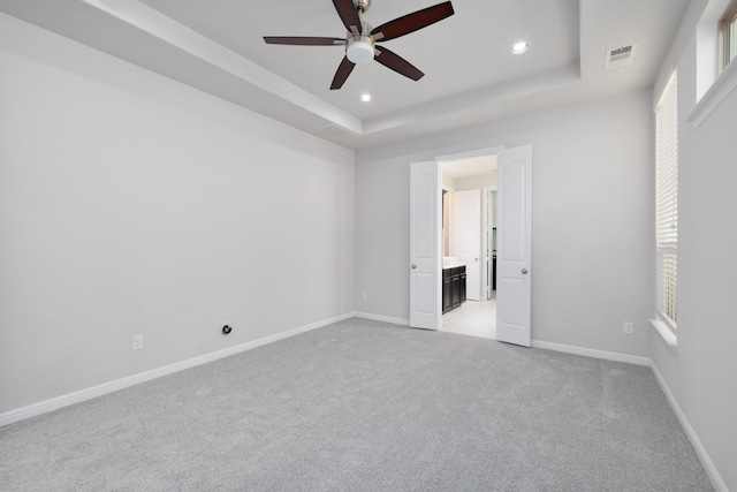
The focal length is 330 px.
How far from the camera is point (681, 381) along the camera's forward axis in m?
2.29

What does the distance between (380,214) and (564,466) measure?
158 inches

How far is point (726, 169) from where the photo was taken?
1.61 meters

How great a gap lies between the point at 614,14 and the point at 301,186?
3.62 m

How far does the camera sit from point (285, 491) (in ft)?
5.46

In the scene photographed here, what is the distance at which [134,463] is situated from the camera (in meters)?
1.88

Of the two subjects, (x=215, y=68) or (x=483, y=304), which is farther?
(x=483, y=304)

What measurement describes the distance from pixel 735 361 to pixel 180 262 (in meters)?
3.96

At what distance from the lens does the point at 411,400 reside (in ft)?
8.64

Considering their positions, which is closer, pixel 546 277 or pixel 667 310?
pixel 667 310

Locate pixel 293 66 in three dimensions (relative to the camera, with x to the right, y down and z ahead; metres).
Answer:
(-0.76, -1.81, 3.36)

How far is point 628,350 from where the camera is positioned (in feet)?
11.3

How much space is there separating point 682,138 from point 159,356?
15.0ft

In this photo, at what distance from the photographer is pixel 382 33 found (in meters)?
2.25

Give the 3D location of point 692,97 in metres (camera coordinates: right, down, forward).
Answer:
(2.00, -0.92, 2.06)

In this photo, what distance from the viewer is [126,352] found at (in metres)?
2.93

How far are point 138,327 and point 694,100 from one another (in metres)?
4.46

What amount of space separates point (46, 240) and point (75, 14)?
5.29ft

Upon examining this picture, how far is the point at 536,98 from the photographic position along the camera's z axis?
11.8 feet

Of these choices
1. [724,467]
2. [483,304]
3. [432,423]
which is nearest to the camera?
[724,467]

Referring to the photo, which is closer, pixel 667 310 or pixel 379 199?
pixel 667 310

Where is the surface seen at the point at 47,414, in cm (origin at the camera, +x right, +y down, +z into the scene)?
(-235, 123, 245)

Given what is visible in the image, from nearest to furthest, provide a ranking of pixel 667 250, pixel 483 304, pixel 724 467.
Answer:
1. pixel 724 467
2. pixel 667 250
3. pixel 483 304
